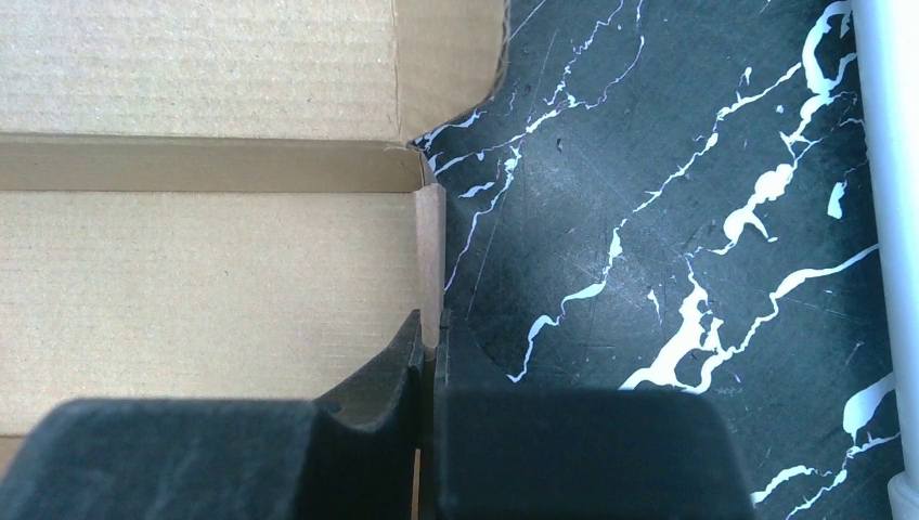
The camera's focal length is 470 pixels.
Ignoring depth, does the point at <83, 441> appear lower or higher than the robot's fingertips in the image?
lower
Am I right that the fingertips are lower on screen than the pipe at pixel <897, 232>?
yes
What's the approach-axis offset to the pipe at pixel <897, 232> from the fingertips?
0.005 m
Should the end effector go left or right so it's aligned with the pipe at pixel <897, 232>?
right
